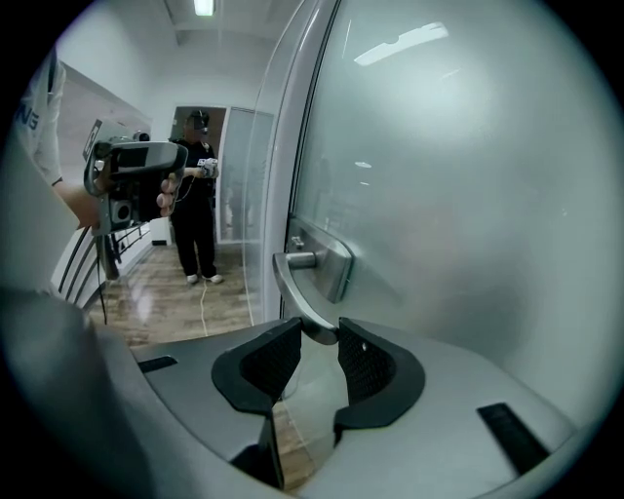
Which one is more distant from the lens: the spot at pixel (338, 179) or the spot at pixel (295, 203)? The spot at pixel (295, 203)
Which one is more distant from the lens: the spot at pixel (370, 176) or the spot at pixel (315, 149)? The spot at pixel (315, 149)
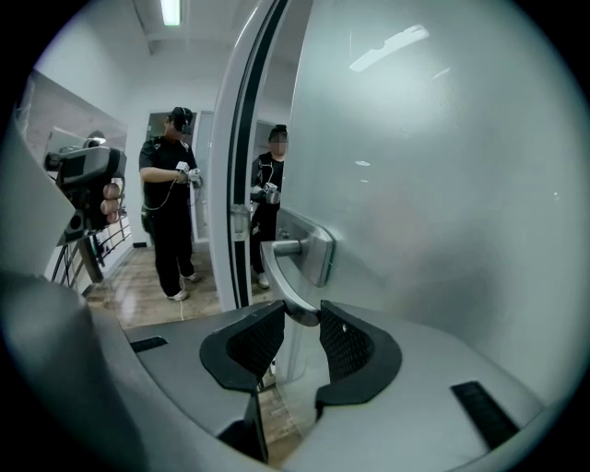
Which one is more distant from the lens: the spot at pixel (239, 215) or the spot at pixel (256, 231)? The spot at pixel (256, 231)
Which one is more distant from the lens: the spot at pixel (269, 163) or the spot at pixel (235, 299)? The spot at pixel (269, 163)
